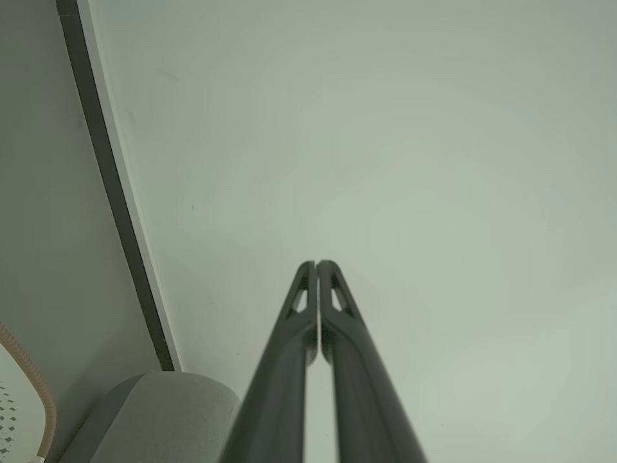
What is the depth value of the spot at pixel x=524, y=283?
(a) 80.6 cm (b) 139.7 cm
a
What distance is the spot at pixel x=160, y=344 from the camera at?
(a) 94.9 cm (b) 62.5 cm
a
dist the spot at pixel x=460, y=413 to the spot at pixel x=450, y=276?
(a) 260.0 cm (b) 124.0 cm (c) 59.1 cm (d) 545.4 cm
c
Of the spot at pixel x=526, y=233 and the spot at pixel x=460, y=413, which is a longer way from the camera?
(a) the spot at pixel x=526, y=233 (b) the spot at pixel x=460, y=413
b
From this vantage point, how far off is the spot at pixel x=555, y=15?
(a) 55.8 cm (b) 36.2 cm
a
What's the range from the camera to the spot at pixel x=278, y=171?
(a) 32.4 cm (b) 154.3 cm (c) 70.7 cm
c
Is the spot at pixel x=450, y=276 less than 170 cm from the camera?
(a) No (b) Yes
b
What is the Euclidean distance between the spot at pixel x=524, y=283 and the spot at pixel x=526, y=233?
(a) 7.6 cm (b) 10.7 cm (c) 15.0 cm (d) 5.4 cm
c
